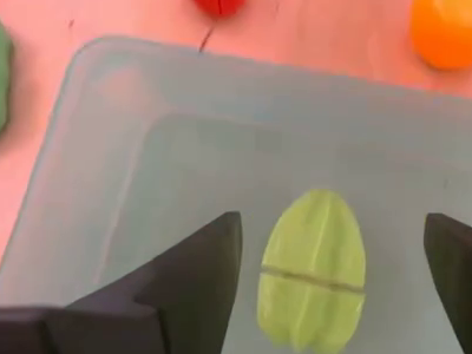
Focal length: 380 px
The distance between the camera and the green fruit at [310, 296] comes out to 172 mm.
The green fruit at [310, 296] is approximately 48 mm in width.
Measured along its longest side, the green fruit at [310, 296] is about 75 mm.
